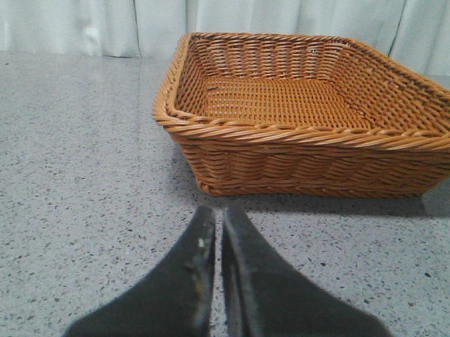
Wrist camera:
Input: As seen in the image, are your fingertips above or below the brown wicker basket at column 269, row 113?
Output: Below.
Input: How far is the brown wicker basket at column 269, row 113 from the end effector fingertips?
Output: 30.0 centimeters.
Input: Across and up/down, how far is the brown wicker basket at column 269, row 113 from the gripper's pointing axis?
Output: 6.2 centimeters to the right; 3.7 centimeters down.
